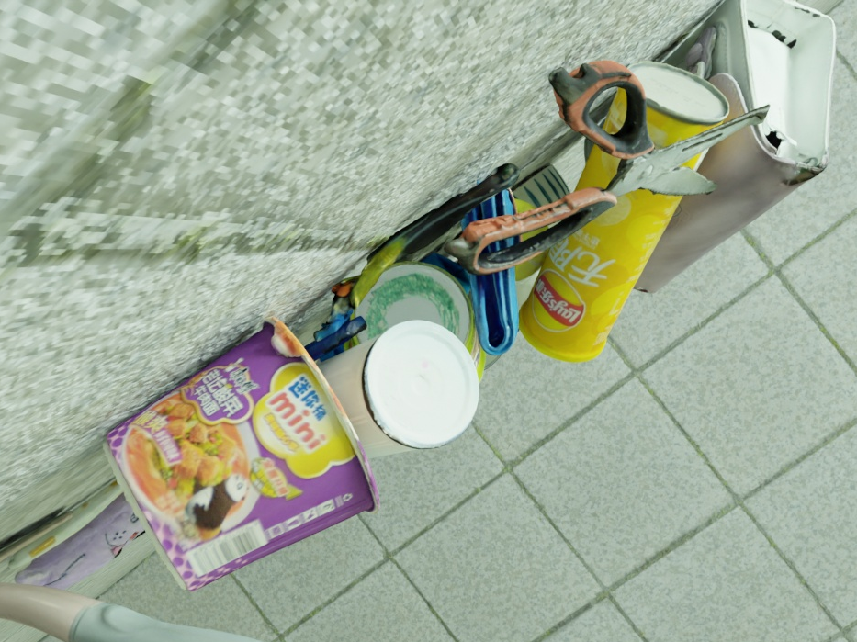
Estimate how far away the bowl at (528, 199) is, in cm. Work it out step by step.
Edges: (555, 168), (515, 280)
True size across the line of sight ≈ 10.5 cm
Size in the image = √((555 - 515)² + (280 - 168)²) = 119 px
Focal length ≈ 840 px
Distance = focal length × true size / size in the image = 840 × 10.5 / 119 = 74.1 cm
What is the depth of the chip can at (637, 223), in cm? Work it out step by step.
Edges: (688, 71), (538, 351)
True size across the line of sight ≈ 22.2 cm
Size in the image = √((688 - 538)² + (351 - 71)²) = 318 px
Distance = focal length × true size / size in the image = 840 × 22.2 / 318 = 58.6 cm
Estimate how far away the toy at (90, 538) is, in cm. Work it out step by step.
Edges: (17, 583), (127, 502)
True size across the line of sight ≈ 9.4 cm
Size in the image = √((127 - 17)² + (583 - 502)²) = 137 px
Distance = focal length × true size / size in the image = 840 × 9.4 / 137 = 57.6 cm
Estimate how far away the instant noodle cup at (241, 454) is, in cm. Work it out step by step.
Edges: (141, 518), (340, 403)
True size across the line of sight ≈ 11.1 cm
Size in the image = √((340 - 141)² + (518 - 403)²) = 230 px
Distance = focal length × true size / size in the image = 840 × 11.1 / 230 = 40.5 cm
